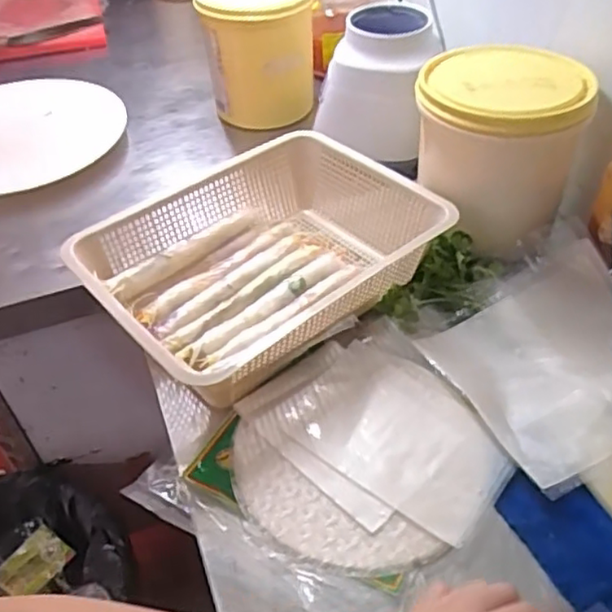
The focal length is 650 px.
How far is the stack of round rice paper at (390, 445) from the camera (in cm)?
56.7
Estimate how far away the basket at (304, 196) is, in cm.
68.2
